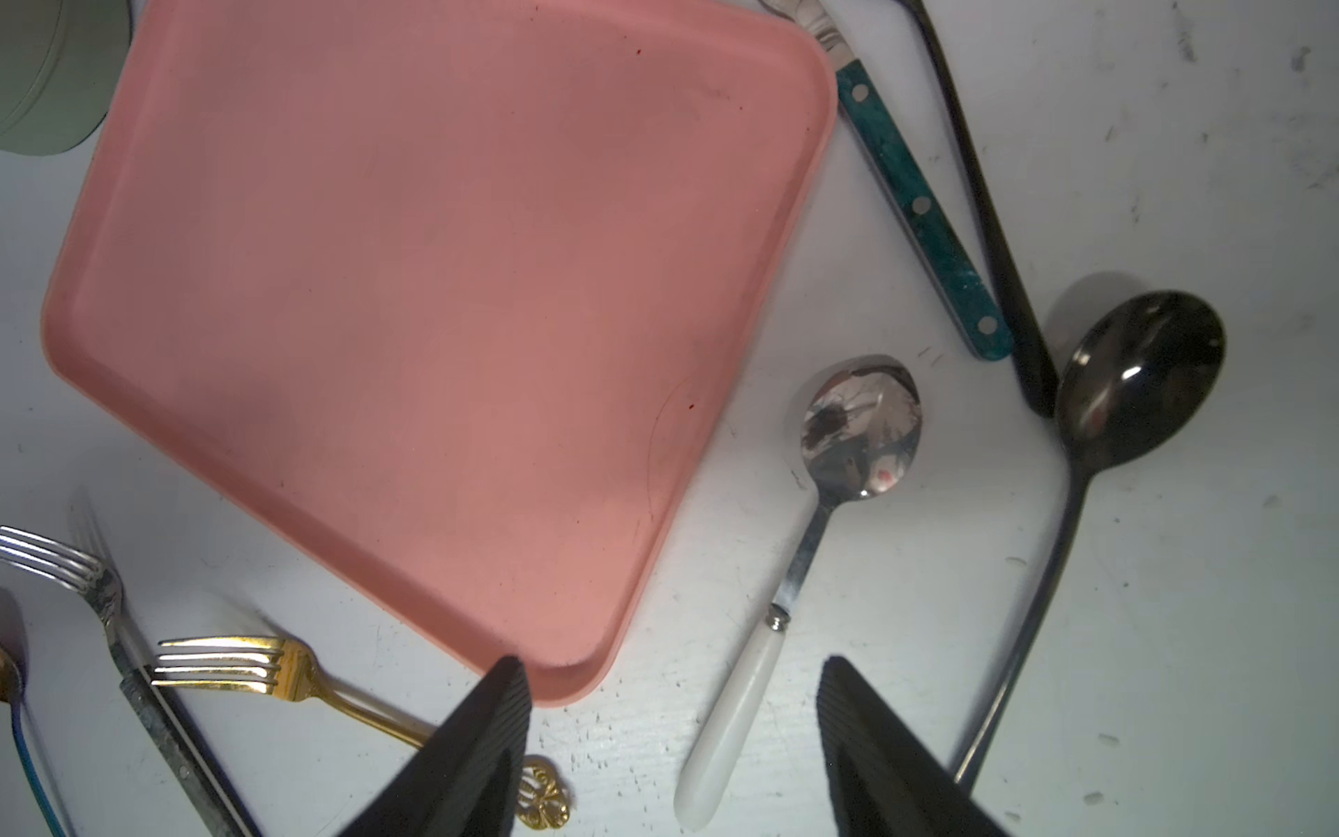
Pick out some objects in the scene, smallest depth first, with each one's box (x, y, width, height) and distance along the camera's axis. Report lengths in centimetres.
1. black metal spoon: [954, 291, 271, 503]; 14.1 cm
2. black utensil handle: [899, 0, 160, 418]; 16.3 cm
3. black utensil handle: [954, 467, 137, 327]; 16.3 cm
4. teal handled utensil: [761, 0, 252, 361]; 16.4 cm
5. white handled spoon: [674, 357, 248, 474]; 17.6 cm
6. pink tray: [44, 0, 791, 704]; 21.8 cm
7. gold fork: [152, 635, 418, 195]; 22.7 cm
8. black utensil handle: [112, 643, 148, 194]; 23.6 cm

